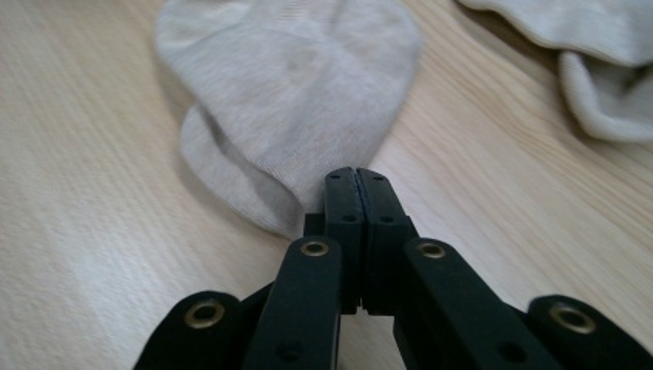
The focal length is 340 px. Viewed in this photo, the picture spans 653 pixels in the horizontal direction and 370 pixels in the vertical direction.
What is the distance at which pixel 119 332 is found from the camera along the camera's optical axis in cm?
9.3

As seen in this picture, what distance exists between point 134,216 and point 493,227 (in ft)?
0.394

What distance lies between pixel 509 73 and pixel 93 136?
17.1 cm

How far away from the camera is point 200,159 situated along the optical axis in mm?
97

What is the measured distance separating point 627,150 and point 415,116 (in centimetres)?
8.9

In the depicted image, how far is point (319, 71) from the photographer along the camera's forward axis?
107mm

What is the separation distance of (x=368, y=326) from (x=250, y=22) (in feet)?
0.381

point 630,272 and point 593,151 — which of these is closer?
point 630,272

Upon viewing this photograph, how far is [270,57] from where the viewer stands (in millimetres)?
109

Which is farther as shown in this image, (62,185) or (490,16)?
(490,16)

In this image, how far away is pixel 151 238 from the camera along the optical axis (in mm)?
105

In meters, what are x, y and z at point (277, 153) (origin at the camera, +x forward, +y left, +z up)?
(0.092, 0.013, 0.009)

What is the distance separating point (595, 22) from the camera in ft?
0.474

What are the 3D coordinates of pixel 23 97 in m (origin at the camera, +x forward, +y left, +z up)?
(0.123, 0.111, 0.032)

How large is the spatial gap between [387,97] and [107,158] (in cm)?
10.0

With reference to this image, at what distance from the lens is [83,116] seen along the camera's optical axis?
121 millimetres

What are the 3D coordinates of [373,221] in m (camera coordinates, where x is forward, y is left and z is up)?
(0.074, -0.011, -0.008)

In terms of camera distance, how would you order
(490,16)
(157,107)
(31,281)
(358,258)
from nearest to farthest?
(358,258)
(31,281)
(157,107)
(490,16)

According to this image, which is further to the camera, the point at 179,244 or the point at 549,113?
the point at 549,113

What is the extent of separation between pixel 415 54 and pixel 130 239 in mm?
126

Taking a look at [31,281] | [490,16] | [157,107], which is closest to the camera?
[31,281]

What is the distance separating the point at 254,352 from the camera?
46mm

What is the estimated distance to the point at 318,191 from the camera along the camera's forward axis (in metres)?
0.092
